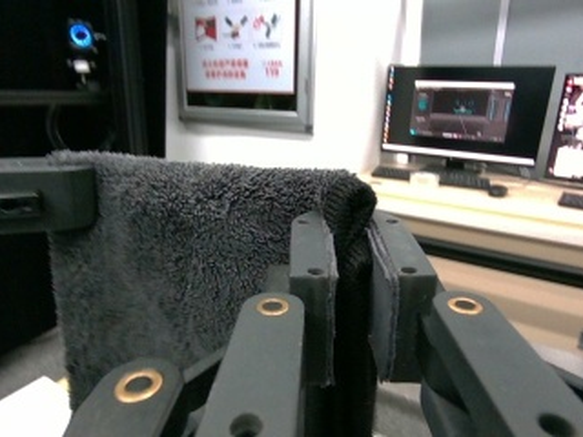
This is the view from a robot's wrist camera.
Measured in 3D, the distance from pixel (48, 217) to pixel (195, 288) is 7cm.
In terms of distance to the camera, between pixel (438, 142) and pixel (64, 177) the larger belongs to pixel (438, 142).
The camera's distance to pixel (48, 217) comes out to 15cm.
